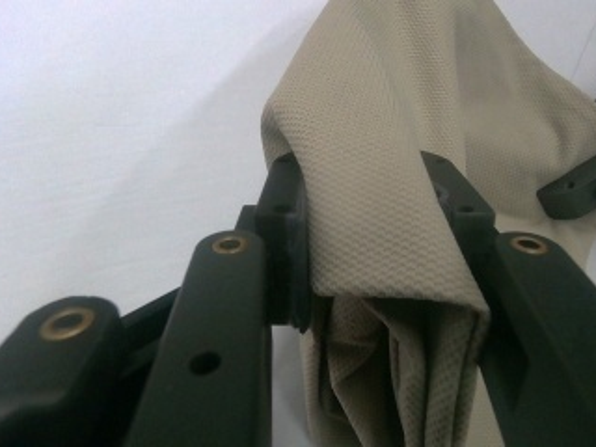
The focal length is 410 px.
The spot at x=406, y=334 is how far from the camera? 0.079 m.
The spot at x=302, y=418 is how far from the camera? 0.137 m.
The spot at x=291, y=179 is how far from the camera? 0.089 m.
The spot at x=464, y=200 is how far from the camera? 0.078 m.
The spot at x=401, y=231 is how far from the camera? 0.074 m.
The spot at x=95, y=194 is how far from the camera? 0.161 m.
